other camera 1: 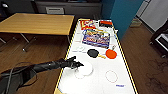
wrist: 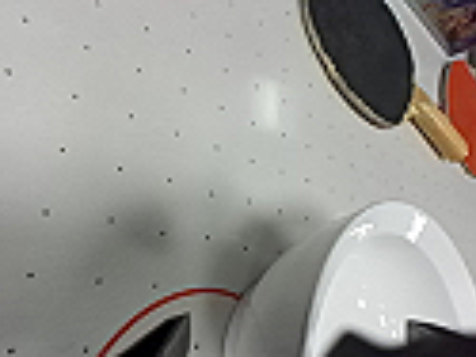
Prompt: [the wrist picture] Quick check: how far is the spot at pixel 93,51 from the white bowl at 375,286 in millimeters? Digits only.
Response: 205

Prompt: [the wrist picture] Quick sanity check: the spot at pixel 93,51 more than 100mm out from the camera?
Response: Yes.

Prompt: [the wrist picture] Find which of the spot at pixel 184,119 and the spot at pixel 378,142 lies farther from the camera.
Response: spot at pixel 378,142

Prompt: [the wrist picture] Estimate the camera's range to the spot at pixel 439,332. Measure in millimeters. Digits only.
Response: 109

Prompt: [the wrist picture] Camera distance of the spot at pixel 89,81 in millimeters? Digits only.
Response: 169

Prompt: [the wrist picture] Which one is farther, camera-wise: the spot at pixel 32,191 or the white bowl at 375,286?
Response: white bowl at 375,286

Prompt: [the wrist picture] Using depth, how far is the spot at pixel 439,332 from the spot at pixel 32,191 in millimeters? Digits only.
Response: 159

